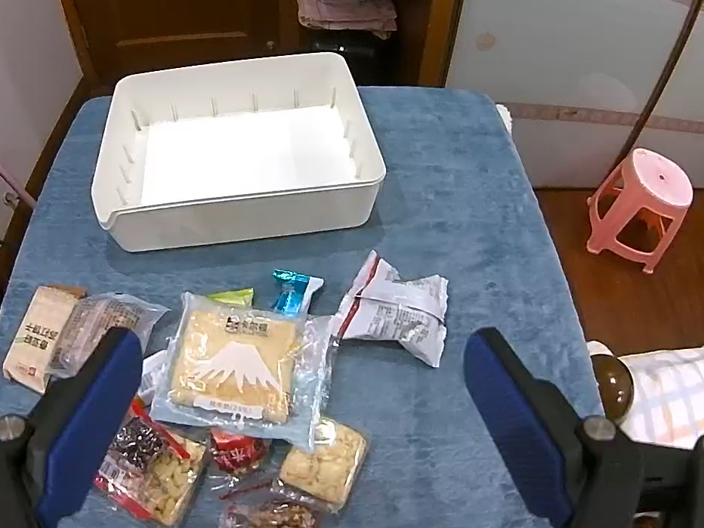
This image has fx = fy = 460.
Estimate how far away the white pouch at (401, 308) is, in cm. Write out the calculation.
Real span ≈ 10.3 cm
Edge pixels: (346, 293), (445, 321)
Apparent span = √((445 − 346)² + (321 − 293)²) = 103 px
Depth = focal length × real span ÷ apparent span = 460 × 10.3 ÷ 103 = 46.0 cm
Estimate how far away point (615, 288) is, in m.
1.227
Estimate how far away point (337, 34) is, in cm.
132.4
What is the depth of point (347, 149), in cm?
62.2
